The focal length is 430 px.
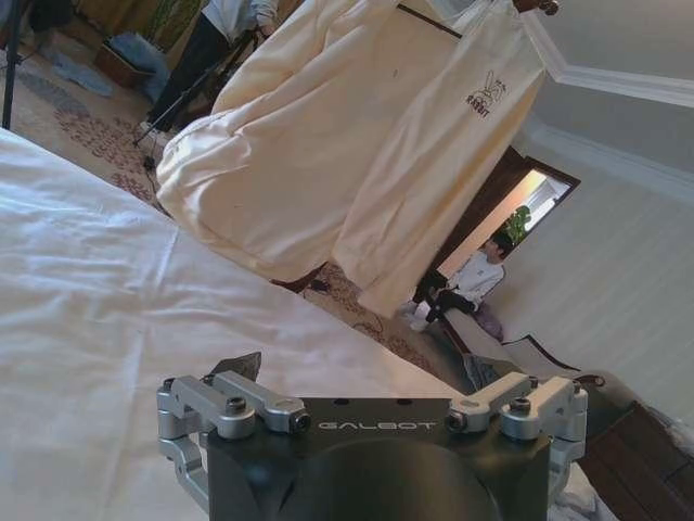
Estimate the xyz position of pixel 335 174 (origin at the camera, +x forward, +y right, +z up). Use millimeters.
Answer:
(838, -11, 176)

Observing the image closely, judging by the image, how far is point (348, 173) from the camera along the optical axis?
33.28 inches

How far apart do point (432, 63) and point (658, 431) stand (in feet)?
8.852

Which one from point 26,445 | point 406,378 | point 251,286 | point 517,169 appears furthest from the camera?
point 517,169

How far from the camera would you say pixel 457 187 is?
874 millimetres

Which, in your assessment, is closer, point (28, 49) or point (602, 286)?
point (28, 49)

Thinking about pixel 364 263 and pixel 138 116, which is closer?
pixel 364 263

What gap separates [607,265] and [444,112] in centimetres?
357.3

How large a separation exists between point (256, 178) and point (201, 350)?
352mm

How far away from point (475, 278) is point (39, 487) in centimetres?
384.9

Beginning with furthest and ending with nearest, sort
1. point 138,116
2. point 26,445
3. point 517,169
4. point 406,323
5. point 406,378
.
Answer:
point 517,169 > point 406,323 > point 138,116 > point 406,378 > point 26,445

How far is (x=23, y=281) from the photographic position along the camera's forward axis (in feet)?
1.517

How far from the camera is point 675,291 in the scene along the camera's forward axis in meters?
3.178

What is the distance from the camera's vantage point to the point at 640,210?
3.706 metres

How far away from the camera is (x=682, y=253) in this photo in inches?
128.88

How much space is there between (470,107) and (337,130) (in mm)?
268

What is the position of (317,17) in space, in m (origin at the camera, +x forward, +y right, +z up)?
(0.750, -0.043, 0.438)

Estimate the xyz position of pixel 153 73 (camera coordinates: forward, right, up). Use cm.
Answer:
(371.0, -165.6, 167.7)

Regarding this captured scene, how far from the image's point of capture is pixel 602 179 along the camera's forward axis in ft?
13.654

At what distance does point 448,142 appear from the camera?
0.848 m

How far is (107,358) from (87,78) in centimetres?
331.0

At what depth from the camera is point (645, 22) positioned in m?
2.634
